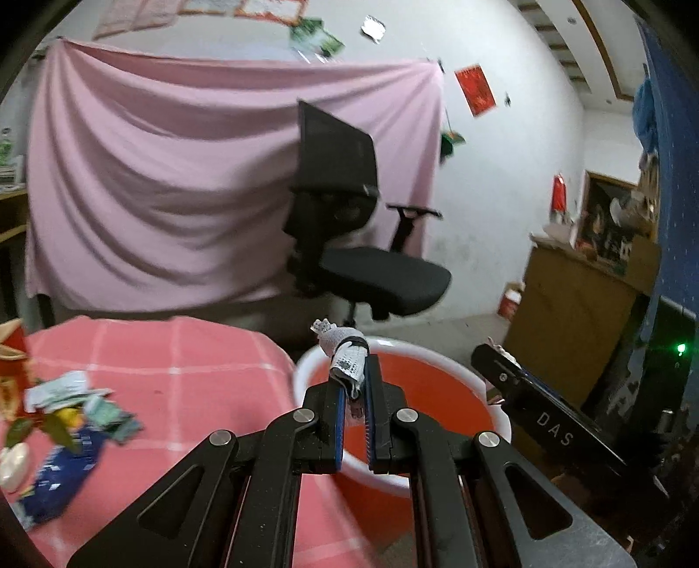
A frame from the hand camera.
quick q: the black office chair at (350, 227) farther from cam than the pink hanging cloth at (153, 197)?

yes

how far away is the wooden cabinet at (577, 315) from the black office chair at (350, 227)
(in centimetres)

approx. 88.7 cm

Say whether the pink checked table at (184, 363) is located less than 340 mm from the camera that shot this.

yes

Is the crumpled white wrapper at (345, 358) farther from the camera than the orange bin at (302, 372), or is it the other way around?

the orange bin

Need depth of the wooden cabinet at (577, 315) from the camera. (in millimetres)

approx. 583 mm

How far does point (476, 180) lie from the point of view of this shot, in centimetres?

approx. 146.4 cm

